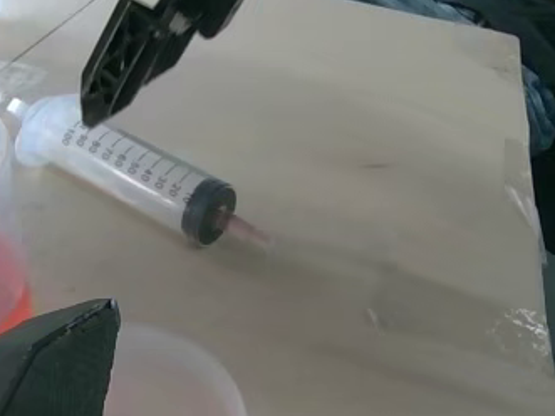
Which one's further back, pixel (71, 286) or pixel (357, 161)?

Pixel (357, 161)

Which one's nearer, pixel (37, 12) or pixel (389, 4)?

Pixel (37, 12)

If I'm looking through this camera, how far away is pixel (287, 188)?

Roughly 40.2 centimetres

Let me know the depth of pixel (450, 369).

Roughly 30.3 centimetres

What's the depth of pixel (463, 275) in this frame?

Roughly 35.9 centimetres

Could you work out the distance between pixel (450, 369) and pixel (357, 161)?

Roughly 16.9 centimetres

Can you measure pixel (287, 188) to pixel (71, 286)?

Roughly 14.2 centimetres

